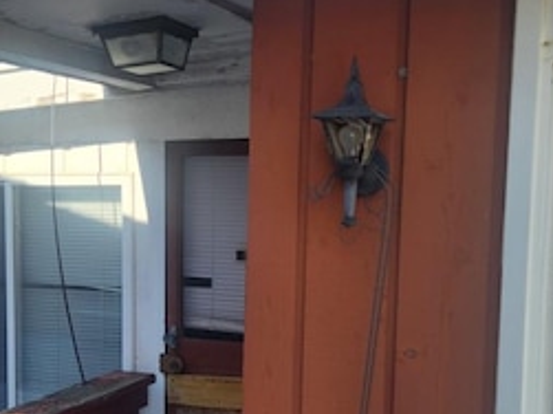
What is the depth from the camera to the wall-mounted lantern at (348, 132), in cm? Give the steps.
Edges: (355, 59), (348, 227)
Real size across the line of sight ≈ 39.1 cm
Apparent size = sqrt((355 - 348)^2 + (227 - 59)^2) = 168 px
Focal length ≈ 840 px
Depth = focal length * real size / apparent size = 840 * 39.1 / 168 = 195.5 cm
